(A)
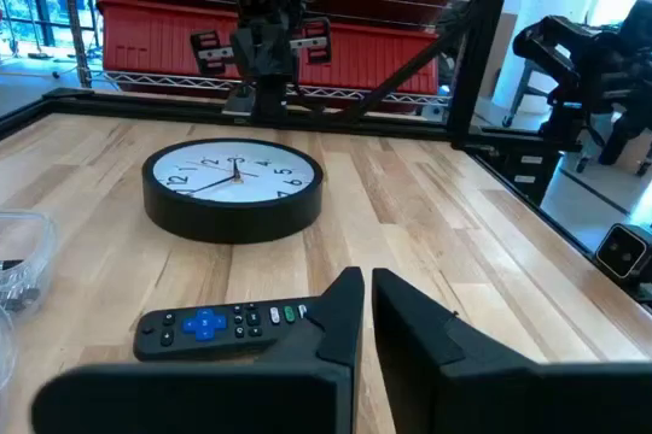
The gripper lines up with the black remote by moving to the left.
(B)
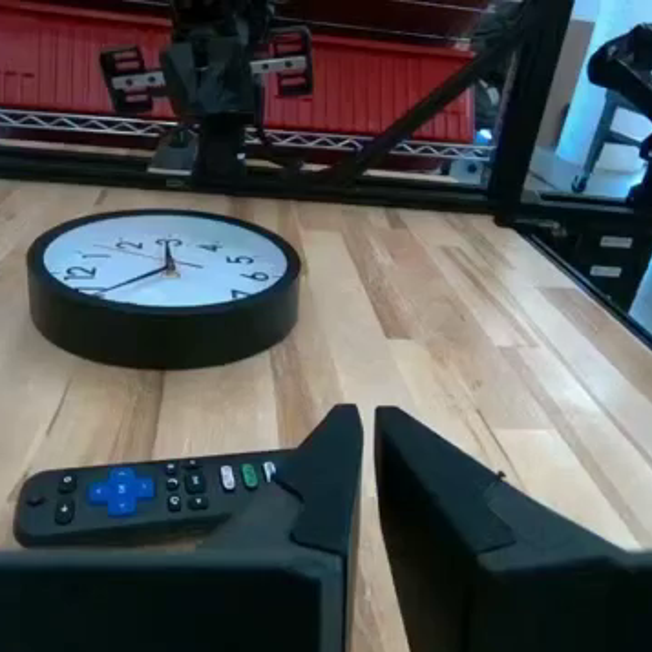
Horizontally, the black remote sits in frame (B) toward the left.
